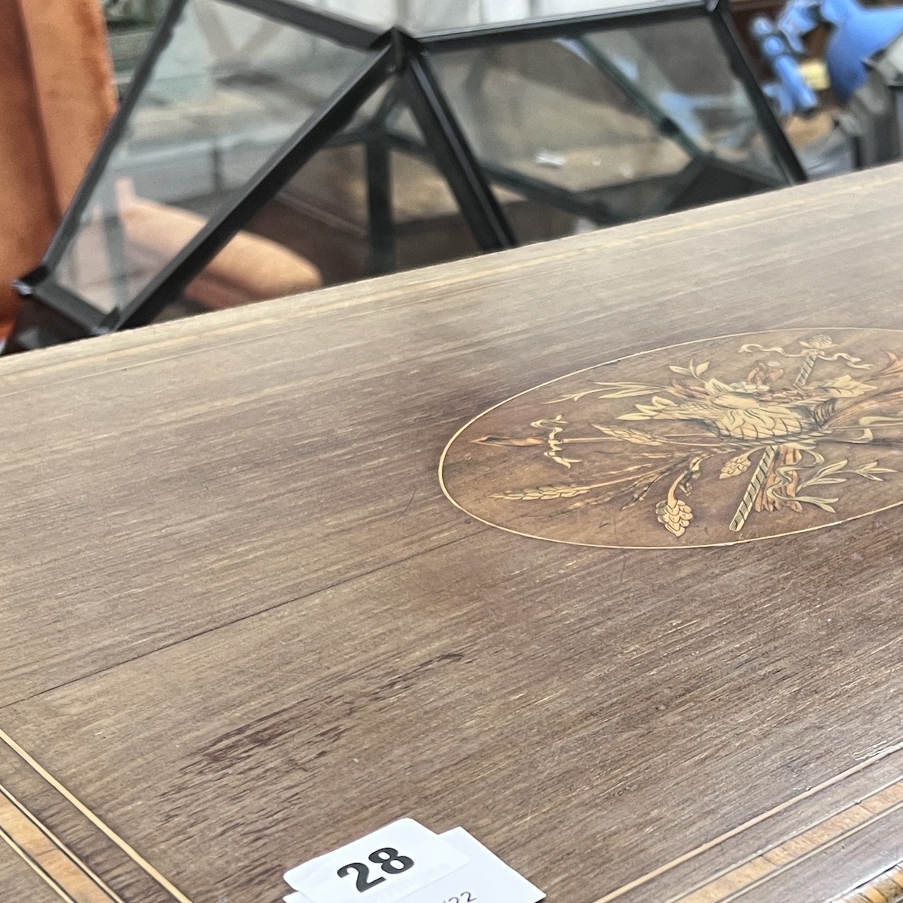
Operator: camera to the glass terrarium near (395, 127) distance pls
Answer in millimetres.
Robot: 1350 mm or so.
